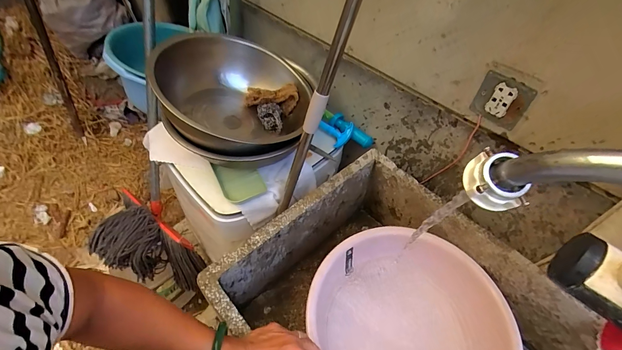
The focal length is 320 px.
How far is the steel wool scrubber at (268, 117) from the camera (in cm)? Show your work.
Endpoints: (271, 102), (271, 131)
Actual size ≈ 7.3 cm
Apparent size = 131 - 102 = 29 px
Distance from the camera = focal length · actual size / apparent size = 320 · 7.3 / 29 = 80.6 cm
